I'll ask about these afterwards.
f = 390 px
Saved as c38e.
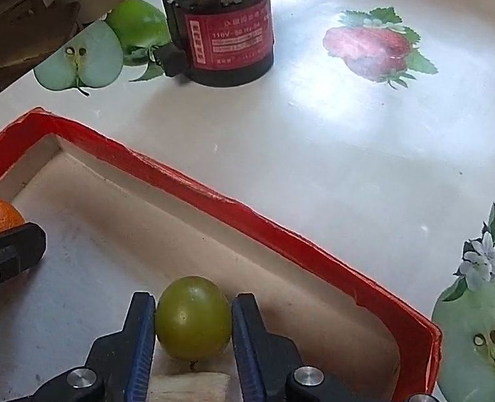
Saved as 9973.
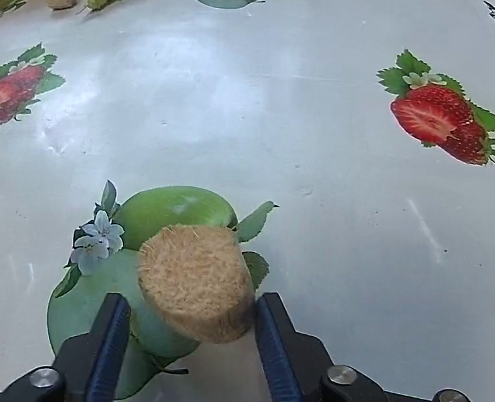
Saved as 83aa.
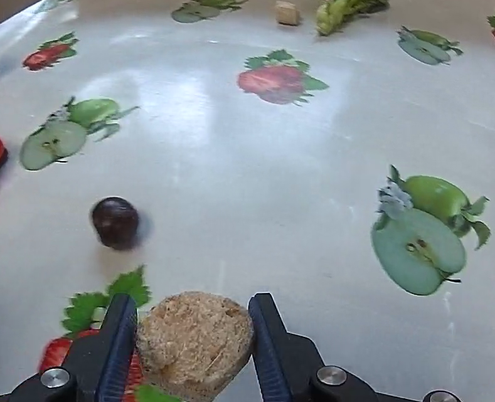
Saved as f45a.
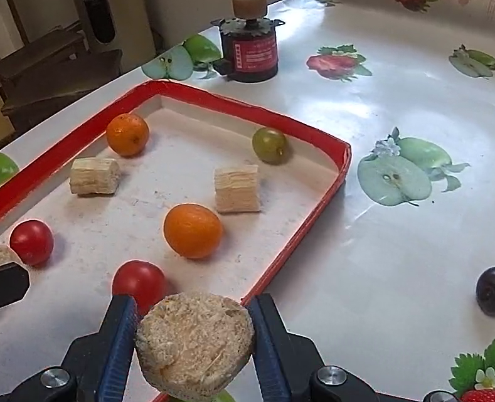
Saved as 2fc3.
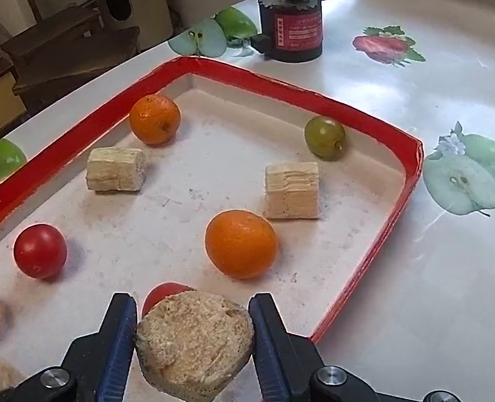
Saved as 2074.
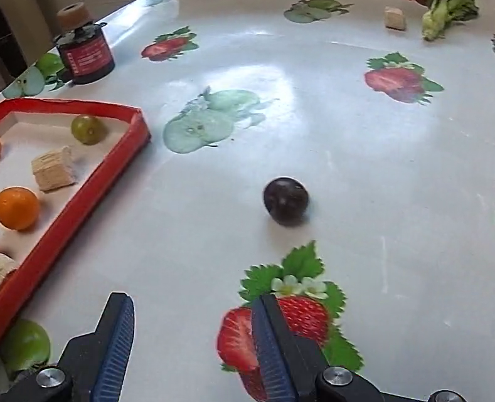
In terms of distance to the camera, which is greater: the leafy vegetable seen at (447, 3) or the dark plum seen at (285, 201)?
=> the leafy vegetable
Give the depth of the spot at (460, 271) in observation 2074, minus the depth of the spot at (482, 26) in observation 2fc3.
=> -18.7 centimeters
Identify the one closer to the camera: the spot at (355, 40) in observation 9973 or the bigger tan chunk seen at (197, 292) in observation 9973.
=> the bigger tan chunk seen at (197, 292) in observation 9973
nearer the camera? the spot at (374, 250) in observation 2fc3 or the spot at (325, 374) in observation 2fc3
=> the spot at (325, 374) in observation 2fc3
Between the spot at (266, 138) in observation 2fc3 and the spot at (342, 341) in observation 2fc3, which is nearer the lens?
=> the spot at (342, 341) in observation 2fc3
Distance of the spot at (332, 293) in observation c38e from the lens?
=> 12.8 centimeters
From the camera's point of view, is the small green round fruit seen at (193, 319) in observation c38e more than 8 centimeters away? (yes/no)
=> yes
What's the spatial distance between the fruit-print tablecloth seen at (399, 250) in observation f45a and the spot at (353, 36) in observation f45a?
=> 32.7 centimeters
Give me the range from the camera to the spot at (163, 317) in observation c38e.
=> 10.7 centimeters
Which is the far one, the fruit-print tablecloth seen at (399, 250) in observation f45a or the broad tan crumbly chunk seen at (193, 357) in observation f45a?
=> the fruit-print tablecloth
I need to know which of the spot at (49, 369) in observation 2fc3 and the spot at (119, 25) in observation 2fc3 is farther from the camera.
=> the spot at (119, 25) in observation 2fc3
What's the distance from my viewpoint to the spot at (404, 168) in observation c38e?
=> 17.2 centimeters
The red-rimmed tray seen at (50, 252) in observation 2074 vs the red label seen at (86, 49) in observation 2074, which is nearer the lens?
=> the red-rimmed tray
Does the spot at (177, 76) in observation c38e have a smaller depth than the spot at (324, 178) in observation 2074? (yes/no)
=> yes
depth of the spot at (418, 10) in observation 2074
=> 43.2 centimeters
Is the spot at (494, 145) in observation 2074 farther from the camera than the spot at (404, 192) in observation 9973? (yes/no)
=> yes
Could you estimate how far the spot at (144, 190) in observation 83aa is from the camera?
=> 23.3 centimeters
